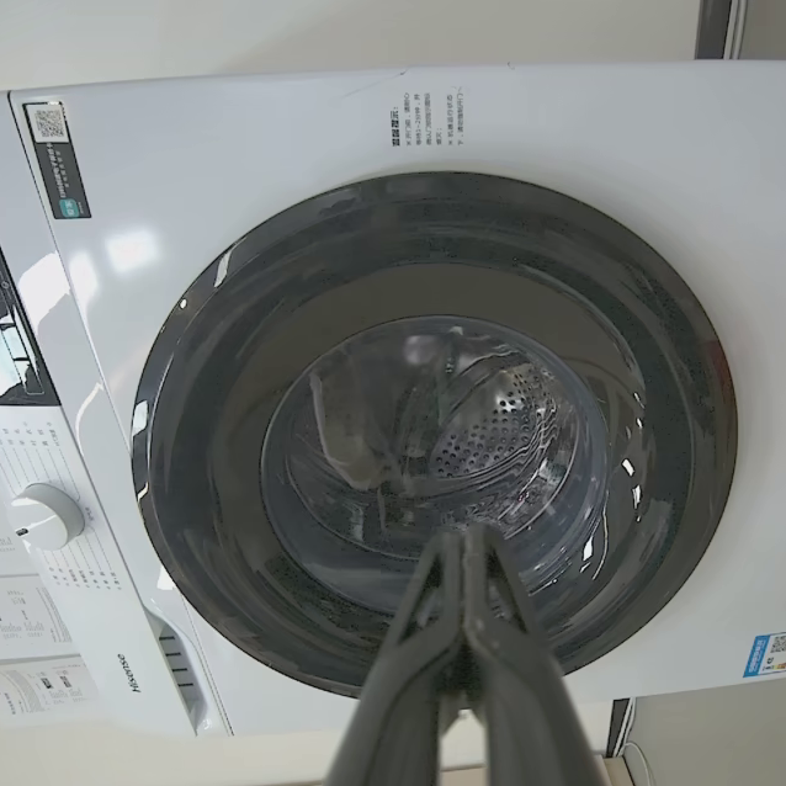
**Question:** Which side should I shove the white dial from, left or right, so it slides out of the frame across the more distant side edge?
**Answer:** left

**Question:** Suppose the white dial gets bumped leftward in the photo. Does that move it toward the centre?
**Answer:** no

